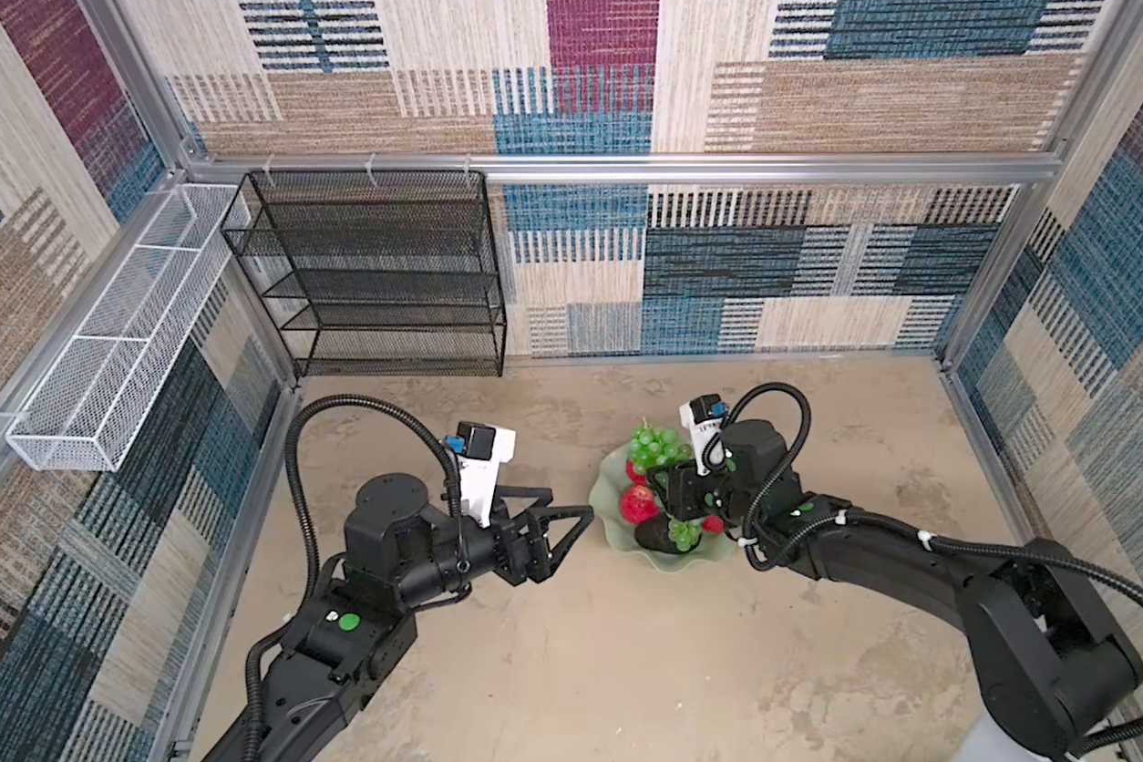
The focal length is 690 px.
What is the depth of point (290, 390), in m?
1.258
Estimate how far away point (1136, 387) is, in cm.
84.6
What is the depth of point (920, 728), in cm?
83.9
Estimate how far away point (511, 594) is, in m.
0.948
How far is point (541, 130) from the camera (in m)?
0.942
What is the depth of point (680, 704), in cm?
86.0
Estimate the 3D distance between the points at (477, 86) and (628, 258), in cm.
35.2
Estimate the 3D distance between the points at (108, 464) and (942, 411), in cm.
116.6
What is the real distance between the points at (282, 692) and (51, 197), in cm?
61.1
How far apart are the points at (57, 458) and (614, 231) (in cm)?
76.6
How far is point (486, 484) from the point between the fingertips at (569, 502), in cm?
11.1
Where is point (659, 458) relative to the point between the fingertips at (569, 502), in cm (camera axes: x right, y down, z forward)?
10.9, -3.8, 18.3
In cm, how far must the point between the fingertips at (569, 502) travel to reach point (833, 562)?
26.2
